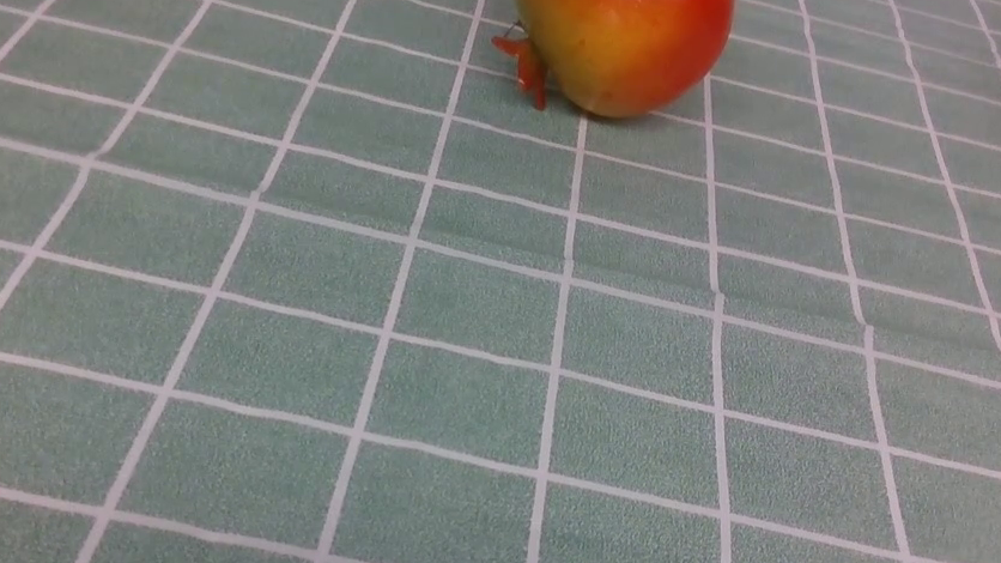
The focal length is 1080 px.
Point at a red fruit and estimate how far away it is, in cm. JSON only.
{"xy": [625, 40], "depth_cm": 36.2}
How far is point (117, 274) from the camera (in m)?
0.293
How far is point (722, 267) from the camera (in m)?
0.354
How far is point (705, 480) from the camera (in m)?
0.285
